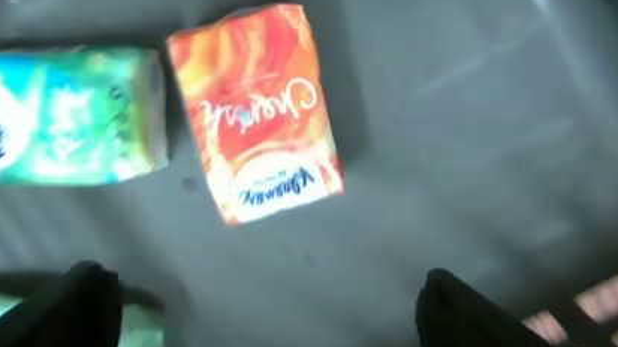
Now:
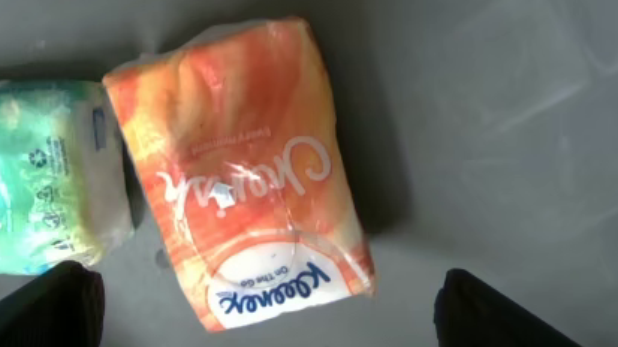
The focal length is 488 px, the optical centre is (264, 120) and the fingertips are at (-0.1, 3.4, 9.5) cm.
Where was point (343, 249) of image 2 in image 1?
[324, 157]
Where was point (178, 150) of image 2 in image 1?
[216, 86]
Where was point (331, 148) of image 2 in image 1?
[317, 87]
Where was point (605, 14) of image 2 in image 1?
[492, 14]
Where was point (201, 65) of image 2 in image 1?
[234, 29]
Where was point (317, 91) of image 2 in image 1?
[309, 50]
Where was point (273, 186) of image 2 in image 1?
[279, 112]
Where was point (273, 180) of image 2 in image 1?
[279, 107]
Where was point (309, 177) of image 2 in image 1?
[302, 106]
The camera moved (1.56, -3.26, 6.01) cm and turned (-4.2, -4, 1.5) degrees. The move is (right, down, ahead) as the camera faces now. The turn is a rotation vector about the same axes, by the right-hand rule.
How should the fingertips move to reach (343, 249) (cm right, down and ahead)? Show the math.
In image 1: (324, 157)
Lens distortion: small
Corrected for the turn = (324, 157) rotated by (4.2, 4, -1.5) degrees = (359, 119)
Disparity in y = 119 - 249 = -130 px
Pixels from centre = 119 - 120 = -1 px
Depth = (focal length * move down - pixels from centre * move ahead) / disparity = (488 * (-3.26) - (-1) * 6.01) / (-130) = (-1590.88 - (-6.01)) / (-130) = -1584.87 / (-130) = 12.2 cm
Right of the camera = (x - centre x) * depth / focal length = (343 - 264) * 12.2 / 488 = 2.0 cm
Down from the camera = (y - centre y) * depth / focal length = (249 - 120) * 12.2 / 488 = 3.2 cm
Offset = (right, down, depth) - fingertips = (2.0, 3.2, 12.2) - (-0.1, 3.4, 9.5) = (2.1, -0.2, 2.7) cm
Would closing now pinch that exact spot? no
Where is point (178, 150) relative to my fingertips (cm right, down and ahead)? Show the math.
In image 1: (216, 86)
Lens distortion: small
Corrected for the turn = (216, 86) rotated by (4.2, 4, -1.5) degrees = (249, 51)
Disparity in y = 51 - 150 = -99 px
Pixels from centre = 51 - 120 = -69 px
Depth = (focal length * move down - pixels from centre * move ahead) / disparity = (488 * (-3.26) - (-69) * 6.01) / (-99) = (-1590.88 - (-414.69)) / (-99) = -1176.19 / (-99) = 11.9 cm
Right of the camera = (x - centre x) * depth / focal length = (178 - 264) * 11.9 / 488 = -2.1 cm
Down from the camera = (y - centre y) * depth / focal length = (150 - 120) * 11.9 / 488 = 0.7 cm
Offset = (right, down, depth) - fingertips = (-2.1, 0.7, 11.9) - (-0.1, 3.4, 9.5) = (-2.0, -2.7, 2.4) cm
Would closing now pinch that exact spot? no
